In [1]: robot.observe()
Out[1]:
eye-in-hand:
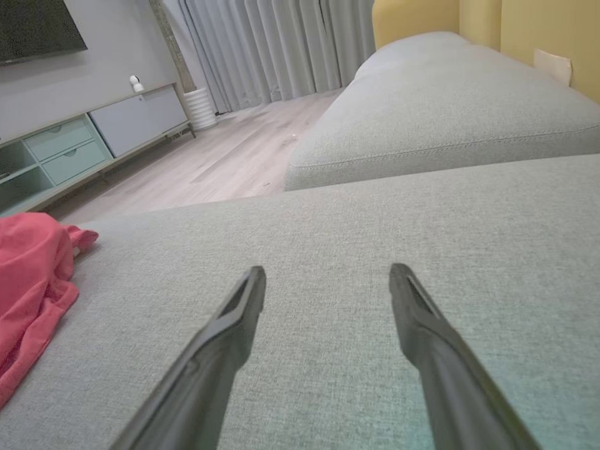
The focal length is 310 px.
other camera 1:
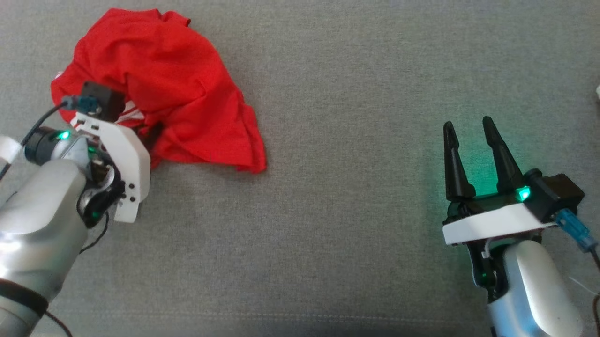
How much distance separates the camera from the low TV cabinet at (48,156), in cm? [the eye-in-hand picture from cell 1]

188.1 cm

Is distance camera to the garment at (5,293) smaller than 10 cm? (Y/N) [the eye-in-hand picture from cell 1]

N

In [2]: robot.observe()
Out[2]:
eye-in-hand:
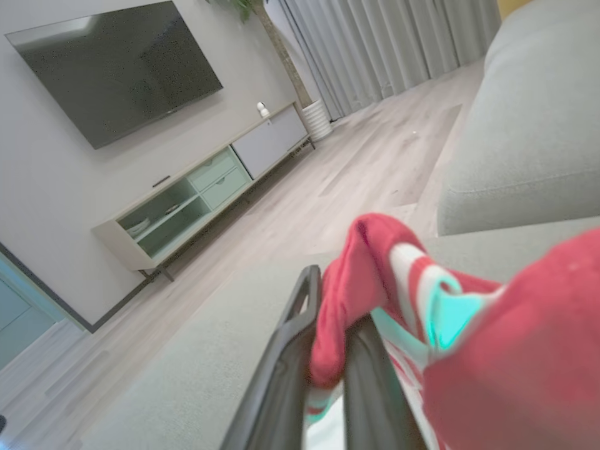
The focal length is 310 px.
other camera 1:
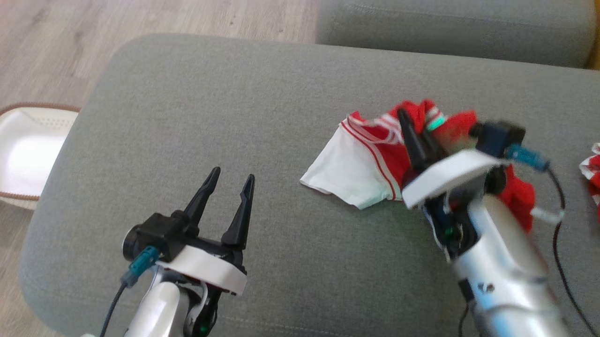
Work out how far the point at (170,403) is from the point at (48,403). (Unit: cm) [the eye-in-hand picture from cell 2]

162.1 cm

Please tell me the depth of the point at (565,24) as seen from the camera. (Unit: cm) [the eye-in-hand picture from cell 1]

62.6 cm

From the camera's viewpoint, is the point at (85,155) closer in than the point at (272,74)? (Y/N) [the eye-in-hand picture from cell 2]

Y

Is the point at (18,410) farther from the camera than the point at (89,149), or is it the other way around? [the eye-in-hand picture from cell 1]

the point at (89,149)

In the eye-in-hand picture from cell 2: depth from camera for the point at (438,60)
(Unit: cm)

312.9 cm

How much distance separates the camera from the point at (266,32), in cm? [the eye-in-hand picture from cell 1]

343.0 cm

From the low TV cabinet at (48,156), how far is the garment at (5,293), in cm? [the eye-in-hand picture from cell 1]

210.3 cm

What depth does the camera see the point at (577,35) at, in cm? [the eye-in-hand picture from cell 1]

57.4 cm

